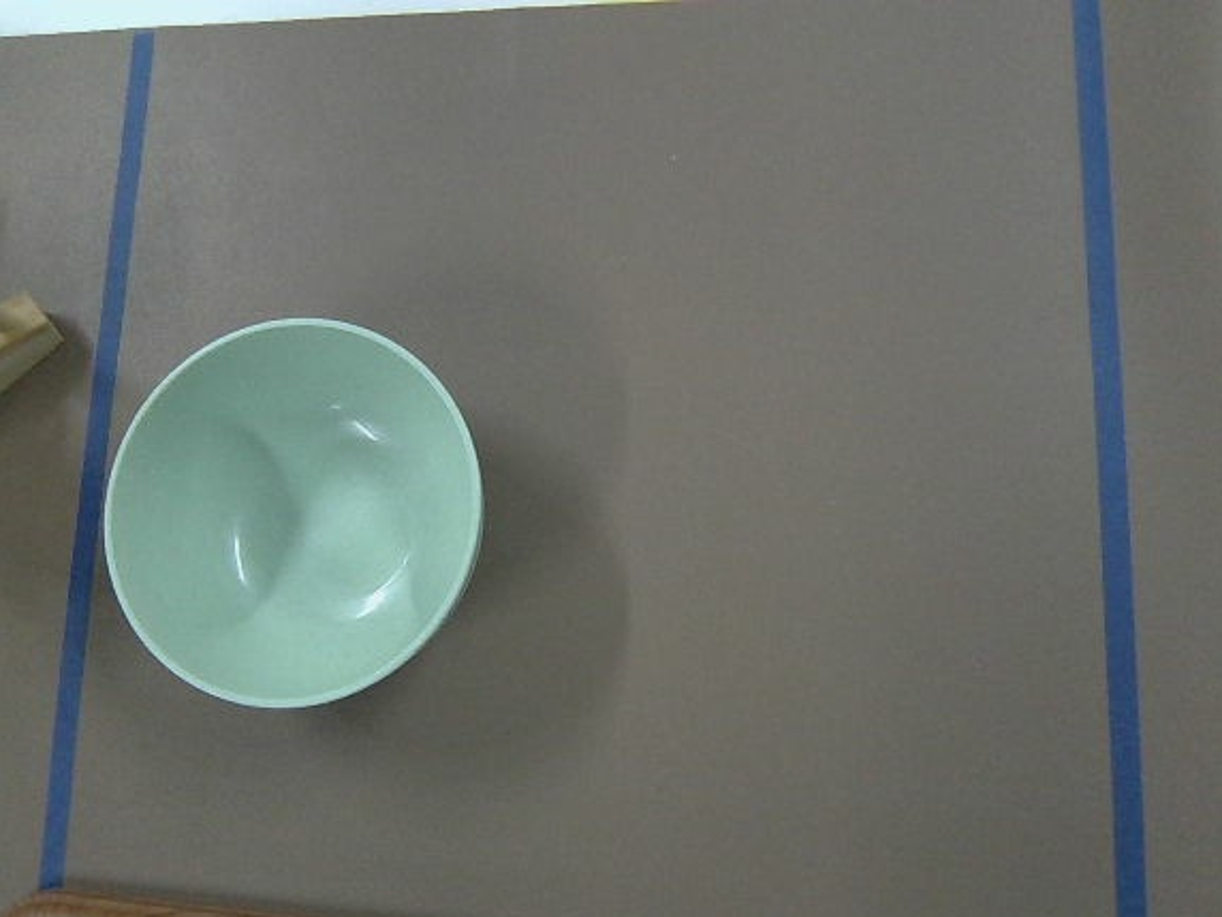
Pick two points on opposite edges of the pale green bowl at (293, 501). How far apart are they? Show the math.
Real size ≈ 13.4 cm
Opposite edges: (152, 653), (430, 374)
Size in the image = √((430 − 152)² + (653 − 374)²) = 394 px
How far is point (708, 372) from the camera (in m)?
0.388
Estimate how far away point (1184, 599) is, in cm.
35.4
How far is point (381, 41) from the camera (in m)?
0.429
